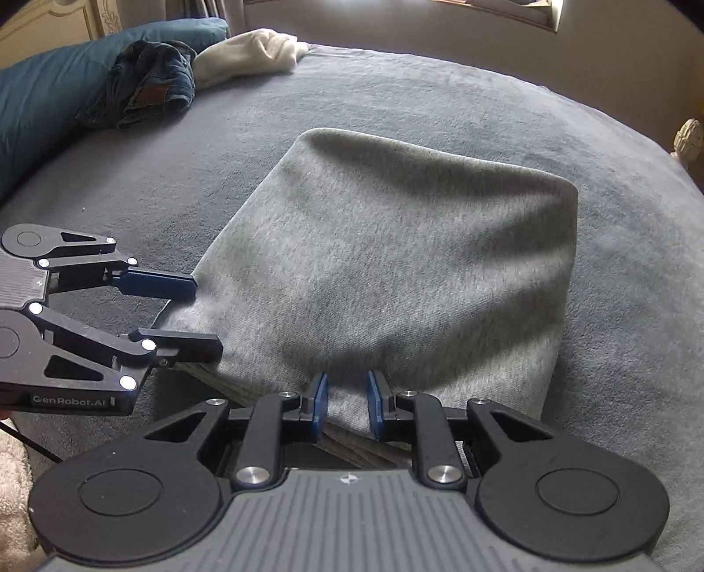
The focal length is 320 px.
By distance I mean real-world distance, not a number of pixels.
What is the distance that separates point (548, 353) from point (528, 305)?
25 mm

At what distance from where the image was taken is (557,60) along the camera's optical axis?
80.0cm

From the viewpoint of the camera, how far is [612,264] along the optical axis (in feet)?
0.748

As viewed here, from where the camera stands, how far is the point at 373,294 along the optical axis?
149 millimetres

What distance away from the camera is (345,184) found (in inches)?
7.39

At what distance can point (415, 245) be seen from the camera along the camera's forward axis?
0.520 ft

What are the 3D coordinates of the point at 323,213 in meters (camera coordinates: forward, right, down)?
(0.179, -0.015, -0.051)

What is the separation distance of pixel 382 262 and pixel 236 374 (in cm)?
8.5

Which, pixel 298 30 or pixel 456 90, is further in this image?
pixel 298 30

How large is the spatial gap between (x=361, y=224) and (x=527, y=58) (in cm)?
131.6

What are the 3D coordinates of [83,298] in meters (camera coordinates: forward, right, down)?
(0.211, -0.226, -0.005)

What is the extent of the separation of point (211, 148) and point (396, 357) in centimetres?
35.3

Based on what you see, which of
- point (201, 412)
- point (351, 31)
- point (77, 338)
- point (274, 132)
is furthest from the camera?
point (351, 31)

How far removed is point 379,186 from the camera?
182mm

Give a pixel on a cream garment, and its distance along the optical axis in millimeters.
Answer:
(250, 53), 474 millimeters

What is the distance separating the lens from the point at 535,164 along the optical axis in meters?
0.313

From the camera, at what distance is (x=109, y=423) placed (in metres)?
0.155

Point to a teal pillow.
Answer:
(48, 97)

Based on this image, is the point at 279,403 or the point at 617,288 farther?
the point at 617,288
